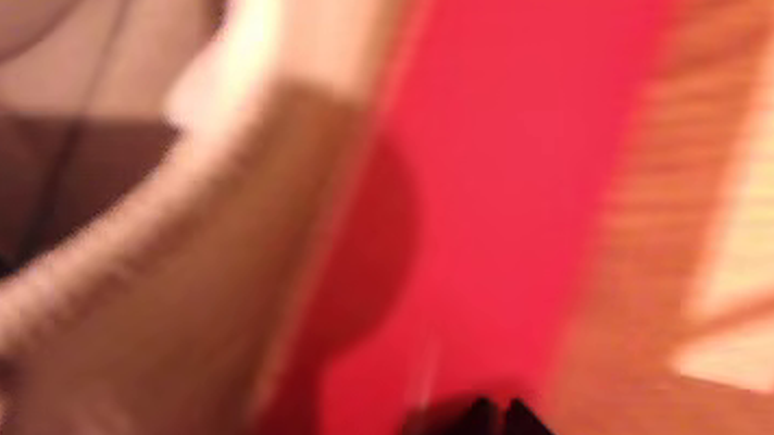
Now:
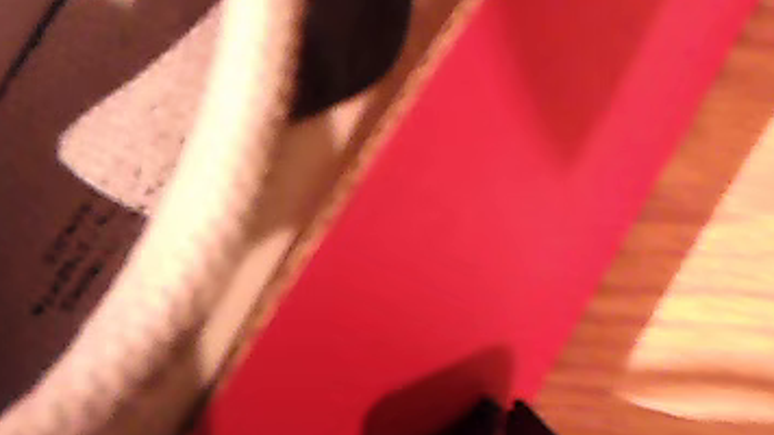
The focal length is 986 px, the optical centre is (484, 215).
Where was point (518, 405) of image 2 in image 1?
on the gripper
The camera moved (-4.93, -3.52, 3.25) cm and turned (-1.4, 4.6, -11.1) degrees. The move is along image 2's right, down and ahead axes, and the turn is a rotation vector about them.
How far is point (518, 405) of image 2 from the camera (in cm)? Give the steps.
Same point in image 1: it moves with the camera, so can't triangulate
Depth ≈ 12.9 cm
